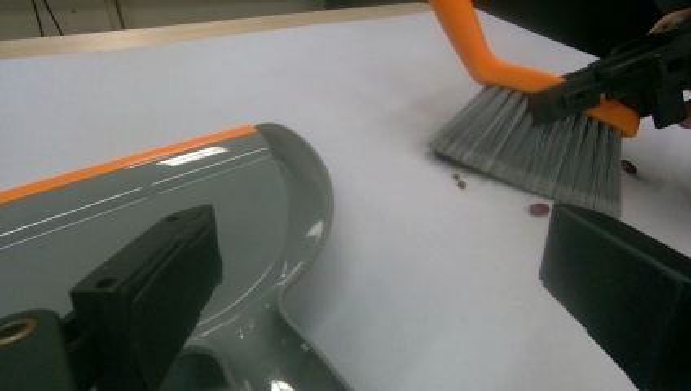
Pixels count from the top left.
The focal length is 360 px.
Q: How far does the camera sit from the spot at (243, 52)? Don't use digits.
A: three hundred fifty-seven millimetres
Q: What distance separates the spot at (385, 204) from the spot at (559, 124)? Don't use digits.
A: one hundred thirty-nine millimetres
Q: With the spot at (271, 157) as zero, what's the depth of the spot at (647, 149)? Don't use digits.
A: one hundred one millimetres
